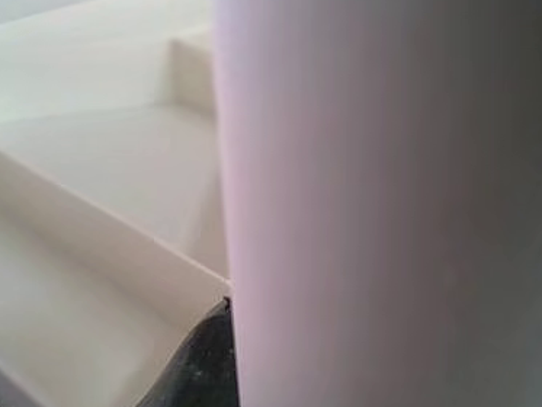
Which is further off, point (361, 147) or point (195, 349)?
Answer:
point (195, 349)
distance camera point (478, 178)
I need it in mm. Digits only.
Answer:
43
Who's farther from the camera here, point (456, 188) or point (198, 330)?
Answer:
point (198, 330)
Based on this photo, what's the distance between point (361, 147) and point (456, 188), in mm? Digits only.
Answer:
8
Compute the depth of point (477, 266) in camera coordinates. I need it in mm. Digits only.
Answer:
46
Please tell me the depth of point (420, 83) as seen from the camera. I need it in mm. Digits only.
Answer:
43
